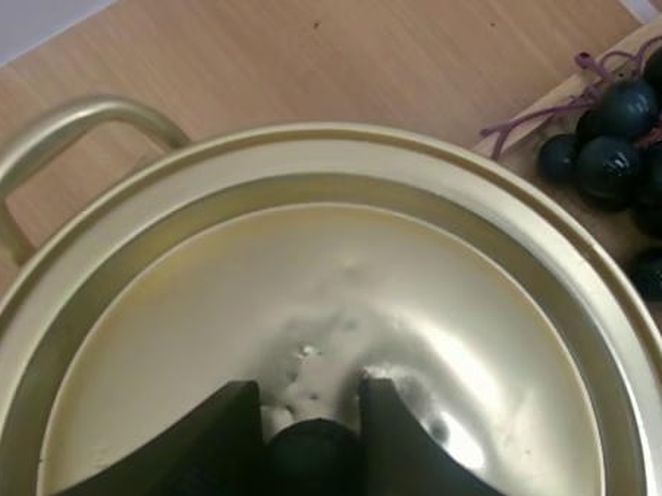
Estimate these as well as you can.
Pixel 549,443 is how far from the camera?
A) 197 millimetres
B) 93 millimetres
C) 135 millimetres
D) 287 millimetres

C

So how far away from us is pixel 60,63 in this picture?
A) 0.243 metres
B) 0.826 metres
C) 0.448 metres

A

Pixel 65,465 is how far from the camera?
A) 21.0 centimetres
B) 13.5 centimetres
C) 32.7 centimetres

B

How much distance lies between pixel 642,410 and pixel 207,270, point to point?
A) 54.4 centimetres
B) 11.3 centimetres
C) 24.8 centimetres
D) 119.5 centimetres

B

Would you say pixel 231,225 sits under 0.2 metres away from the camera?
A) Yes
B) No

A

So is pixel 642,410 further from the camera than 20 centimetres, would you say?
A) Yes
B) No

B

